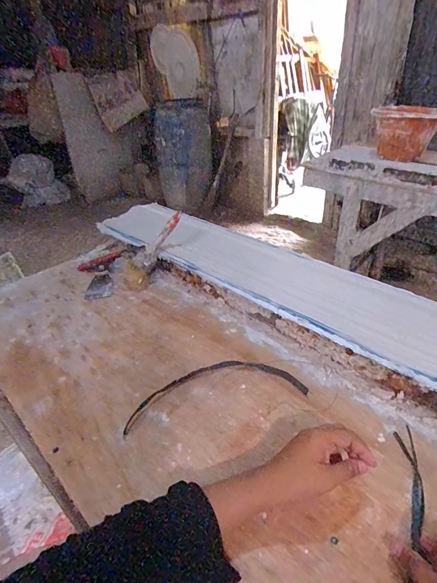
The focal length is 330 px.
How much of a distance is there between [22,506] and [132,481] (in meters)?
1.028

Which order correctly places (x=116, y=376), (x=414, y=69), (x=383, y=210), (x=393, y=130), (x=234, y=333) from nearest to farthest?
1. (x=116, y=376)
2. (x=234, y=333)
3. (x=393, y=130)
4. (x=383, y=210)
5. (x=414, y=69)

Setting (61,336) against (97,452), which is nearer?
(97,452)

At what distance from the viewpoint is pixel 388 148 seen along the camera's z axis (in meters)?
1.232

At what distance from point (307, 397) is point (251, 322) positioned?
0.185m

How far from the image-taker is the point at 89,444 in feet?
1.471

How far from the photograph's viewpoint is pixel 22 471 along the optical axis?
1190 millimetres

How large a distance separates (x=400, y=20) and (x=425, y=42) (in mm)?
220

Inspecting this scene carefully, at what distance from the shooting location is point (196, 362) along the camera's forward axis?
0.566 meters

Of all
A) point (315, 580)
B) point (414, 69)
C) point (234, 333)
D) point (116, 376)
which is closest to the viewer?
point (315, 580)

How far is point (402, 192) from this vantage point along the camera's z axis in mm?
1251

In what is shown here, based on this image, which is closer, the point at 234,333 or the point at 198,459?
the point at 198,459

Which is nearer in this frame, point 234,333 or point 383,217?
point 234,333

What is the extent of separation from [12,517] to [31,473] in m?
0.129

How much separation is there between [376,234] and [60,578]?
1.427 m

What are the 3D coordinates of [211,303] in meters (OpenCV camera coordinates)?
(-0.015, 0.025, 0.696)

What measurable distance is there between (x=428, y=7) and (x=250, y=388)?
6.926 ft

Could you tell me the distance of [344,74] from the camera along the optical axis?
2.072 metres

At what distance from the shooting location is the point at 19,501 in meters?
1.128

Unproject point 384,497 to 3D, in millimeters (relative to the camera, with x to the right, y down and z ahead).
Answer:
(191, 237, 381)

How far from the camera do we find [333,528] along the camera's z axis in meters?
0.360

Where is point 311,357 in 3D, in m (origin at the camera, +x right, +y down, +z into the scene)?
(0.155, 0.110, 0.553)

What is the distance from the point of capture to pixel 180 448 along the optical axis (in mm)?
438
